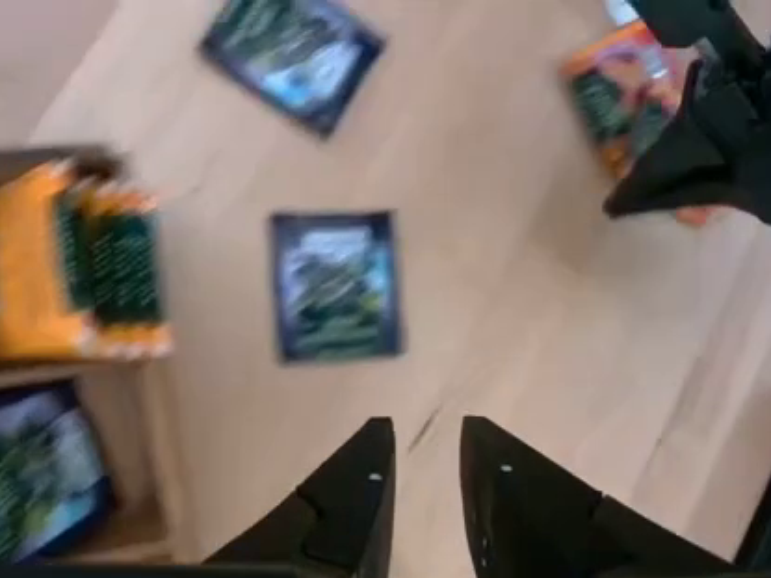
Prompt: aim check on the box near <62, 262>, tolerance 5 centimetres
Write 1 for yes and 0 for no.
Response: 0

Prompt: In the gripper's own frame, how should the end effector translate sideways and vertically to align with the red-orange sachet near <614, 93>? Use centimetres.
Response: It's 14.0 centimetres to the right and 7.2 centimetres up in the gripper's frame.

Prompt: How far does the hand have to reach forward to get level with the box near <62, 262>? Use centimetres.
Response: The box near <62, 262>: 10.8 centimetres.

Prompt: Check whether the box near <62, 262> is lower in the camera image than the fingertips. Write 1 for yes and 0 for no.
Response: 0.

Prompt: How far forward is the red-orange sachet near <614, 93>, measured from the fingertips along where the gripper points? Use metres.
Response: Looks like 0.281 metres.

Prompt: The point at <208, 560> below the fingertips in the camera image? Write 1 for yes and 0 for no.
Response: 1.

